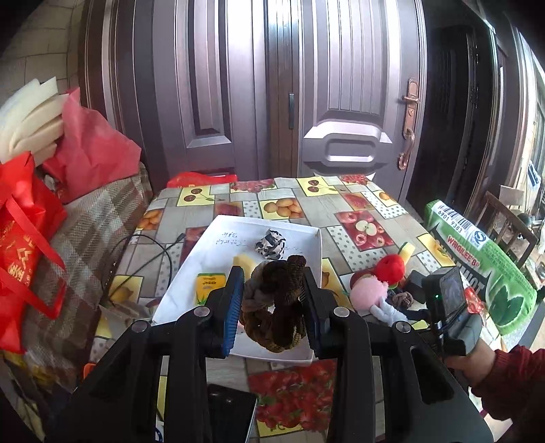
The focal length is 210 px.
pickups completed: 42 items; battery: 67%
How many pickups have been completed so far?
42 items
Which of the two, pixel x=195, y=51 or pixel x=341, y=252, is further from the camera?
Pixel x=195, y=51
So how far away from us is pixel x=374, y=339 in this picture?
About 2.5 in
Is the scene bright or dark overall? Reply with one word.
Bright
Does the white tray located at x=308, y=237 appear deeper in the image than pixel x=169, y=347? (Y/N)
Y
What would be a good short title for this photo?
Gripper over a cluttered table
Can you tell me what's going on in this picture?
A black gripper holds a dark brown object above a white tray on a table with a patchwork-patterned cloth, with toys and bags around it and a purplish-grey door behind.
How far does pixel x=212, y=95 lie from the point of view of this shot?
About 29.0 in
